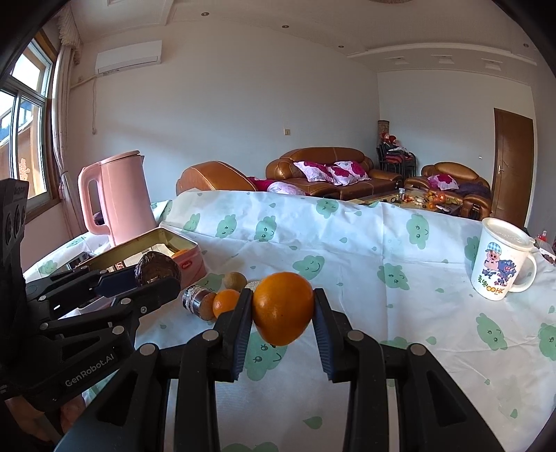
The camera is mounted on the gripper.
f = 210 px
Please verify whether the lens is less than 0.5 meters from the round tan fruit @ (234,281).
yes
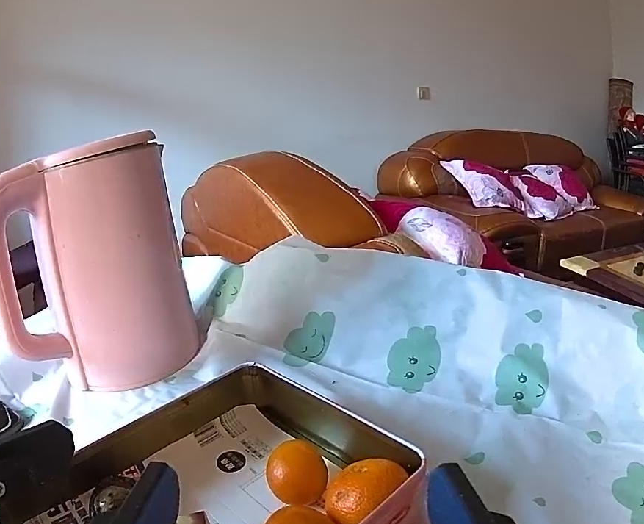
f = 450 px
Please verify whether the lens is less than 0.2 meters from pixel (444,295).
no
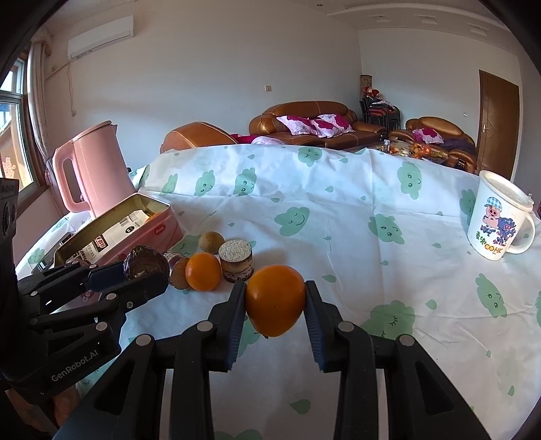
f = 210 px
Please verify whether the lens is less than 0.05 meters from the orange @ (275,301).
no
